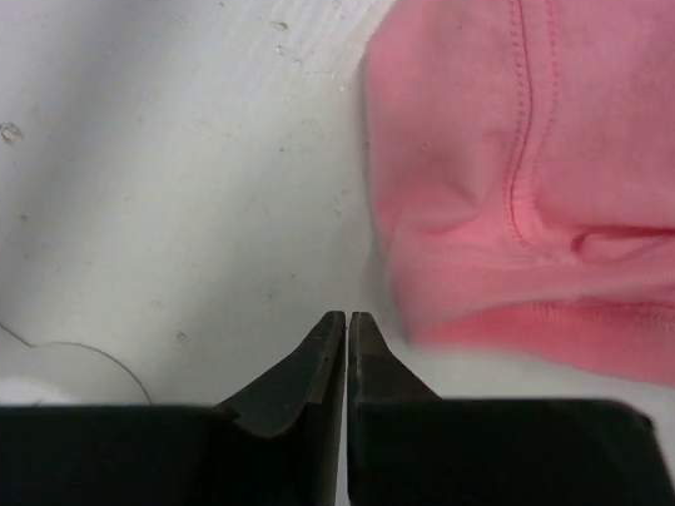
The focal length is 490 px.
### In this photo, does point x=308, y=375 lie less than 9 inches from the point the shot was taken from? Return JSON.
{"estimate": true}

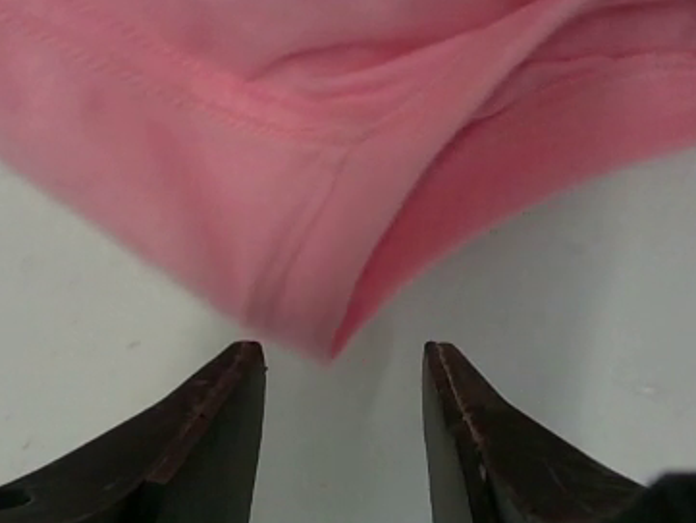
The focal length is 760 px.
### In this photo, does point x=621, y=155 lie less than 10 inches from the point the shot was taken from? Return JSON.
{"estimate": true}

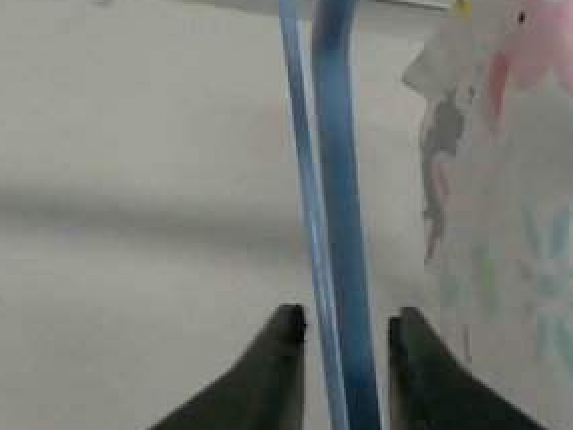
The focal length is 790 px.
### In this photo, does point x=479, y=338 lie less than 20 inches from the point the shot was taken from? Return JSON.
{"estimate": true}

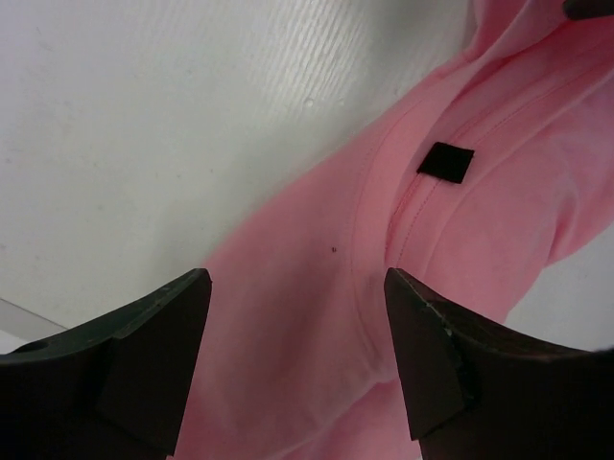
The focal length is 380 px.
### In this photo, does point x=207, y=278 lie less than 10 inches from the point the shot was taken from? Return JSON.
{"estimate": true}

